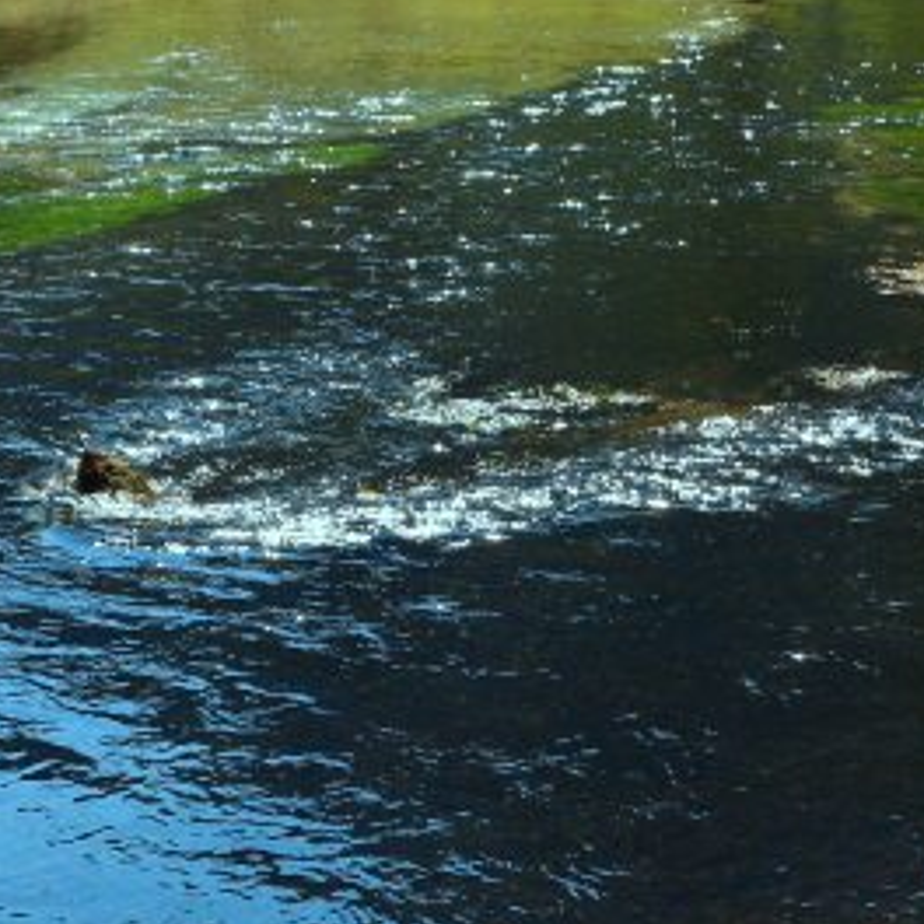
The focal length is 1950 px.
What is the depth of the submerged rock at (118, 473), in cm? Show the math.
Endpoints: (72, 486), (154, 489)
Actual size ≈ 29.5 cm
Apparent size = √((154 - 72)² + (489 - 486)²) = 82 px
Depth = focal length · actual size / apparent size = 1950 · 29.5 / 82 = 701.5 cm
